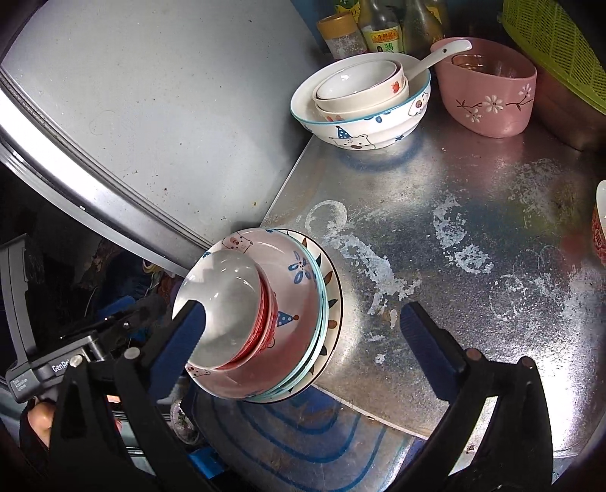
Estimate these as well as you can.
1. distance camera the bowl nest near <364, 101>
About 8.3 inches from the camera.
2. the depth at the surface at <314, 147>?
About 14.2 inches.
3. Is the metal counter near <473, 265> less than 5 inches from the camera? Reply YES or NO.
NO
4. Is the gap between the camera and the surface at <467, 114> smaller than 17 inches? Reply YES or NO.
YES
